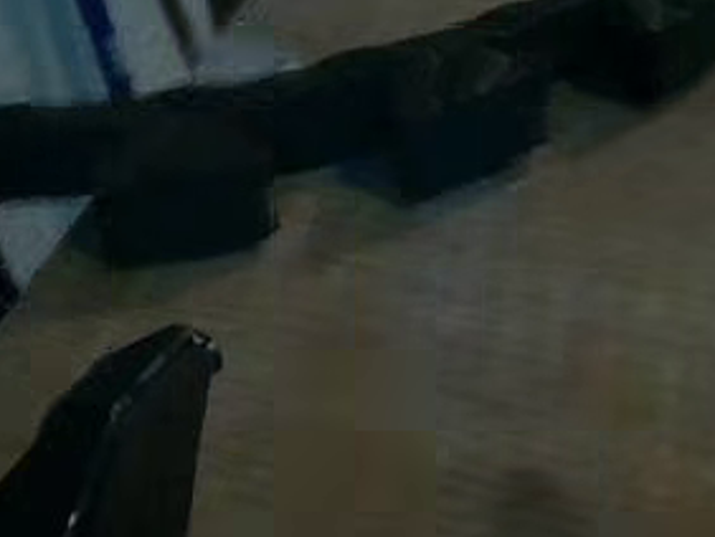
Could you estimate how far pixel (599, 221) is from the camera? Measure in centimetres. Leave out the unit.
19.1
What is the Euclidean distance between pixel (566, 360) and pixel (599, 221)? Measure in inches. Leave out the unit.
1.3
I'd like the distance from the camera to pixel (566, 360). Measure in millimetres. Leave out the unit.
169
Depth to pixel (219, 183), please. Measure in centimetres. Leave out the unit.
18.8
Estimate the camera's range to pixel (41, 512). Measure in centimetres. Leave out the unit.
7.8
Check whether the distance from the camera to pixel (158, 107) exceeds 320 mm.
No.
